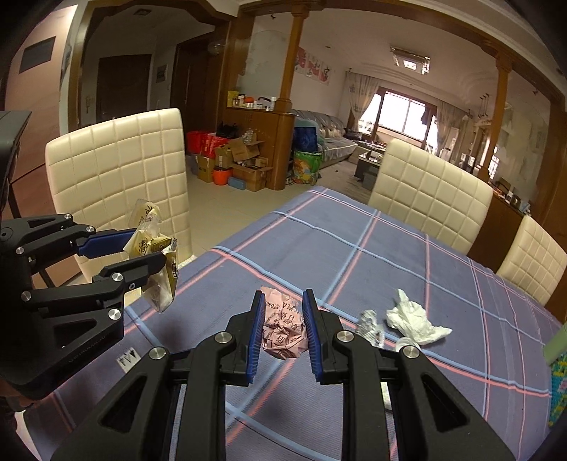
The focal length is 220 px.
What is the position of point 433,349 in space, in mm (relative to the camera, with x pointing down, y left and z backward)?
(150, -209, -222)

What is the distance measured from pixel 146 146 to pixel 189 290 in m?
0.417

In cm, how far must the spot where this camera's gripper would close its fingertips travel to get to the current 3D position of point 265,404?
12.1

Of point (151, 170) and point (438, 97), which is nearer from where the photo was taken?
point (151, 170)

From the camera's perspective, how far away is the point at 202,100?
2228mm

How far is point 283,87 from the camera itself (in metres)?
1.836

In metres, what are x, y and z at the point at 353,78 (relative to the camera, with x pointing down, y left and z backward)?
(-4.257, -1.852, -4.333)

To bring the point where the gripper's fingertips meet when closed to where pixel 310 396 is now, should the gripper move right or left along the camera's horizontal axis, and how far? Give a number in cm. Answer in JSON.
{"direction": "right", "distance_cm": 2.6}

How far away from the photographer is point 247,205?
6.718 ft

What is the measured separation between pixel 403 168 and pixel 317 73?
4227 mm

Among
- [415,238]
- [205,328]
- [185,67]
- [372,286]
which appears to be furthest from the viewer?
[185,67]

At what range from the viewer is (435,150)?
13.565 feet

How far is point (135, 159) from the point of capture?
424 millimetres

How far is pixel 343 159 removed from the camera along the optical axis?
159.44 inches

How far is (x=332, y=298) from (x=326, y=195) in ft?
1.129

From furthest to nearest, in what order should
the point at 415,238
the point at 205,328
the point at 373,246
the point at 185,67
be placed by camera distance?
the point at 185,67
the point at 415,238
the point at 373,246
the point at 205,328

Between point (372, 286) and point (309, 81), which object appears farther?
point (309, 81)

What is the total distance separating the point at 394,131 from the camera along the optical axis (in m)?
4.625

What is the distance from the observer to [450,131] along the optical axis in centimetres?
360.9

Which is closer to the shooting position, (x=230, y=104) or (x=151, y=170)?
(x=151, y=170)

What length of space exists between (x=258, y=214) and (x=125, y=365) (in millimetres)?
1819

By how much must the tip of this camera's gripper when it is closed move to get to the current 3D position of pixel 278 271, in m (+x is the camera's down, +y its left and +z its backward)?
(0.006, 0.009, -0.182)

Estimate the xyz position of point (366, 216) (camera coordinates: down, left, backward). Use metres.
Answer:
(-0.060, -0.204, -0.503)

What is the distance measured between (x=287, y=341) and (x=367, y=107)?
6162 mm

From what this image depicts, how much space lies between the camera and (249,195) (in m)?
2.228

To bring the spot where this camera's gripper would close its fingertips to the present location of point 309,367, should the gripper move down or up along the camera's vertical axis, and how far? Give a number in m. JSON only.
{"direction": "down", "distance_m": 0.096}

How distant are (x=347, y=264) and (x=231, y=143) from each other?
2.149m
